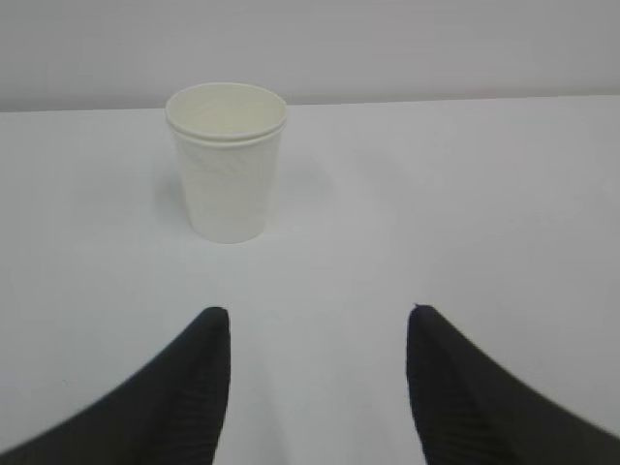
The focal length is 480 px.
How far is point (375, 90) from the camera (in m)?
0.53
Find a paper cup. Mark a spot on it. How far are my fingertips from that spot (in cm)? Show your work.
Where the fingertips would meet: pixel (319, 342), depth ~ 12.0 cm
Paper cup: pixel (228, 160), depth ~ 26.6 cm
Forward = object depth - fingertip depth = 26.6 - 12.0 = 14.6 cm
Right of the fingertips ~ -4.8 cm
Down from the fingertips ~ -6.3 cm
Straight-line distance = sqrt(forward**2 + right**2 + down**2) = sqrt(14.6**2 + (-4.8)**2 + (-6.3)**2) = 16.6 cm
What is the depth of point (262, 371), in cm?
24.0
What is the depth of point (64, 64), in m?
0.42
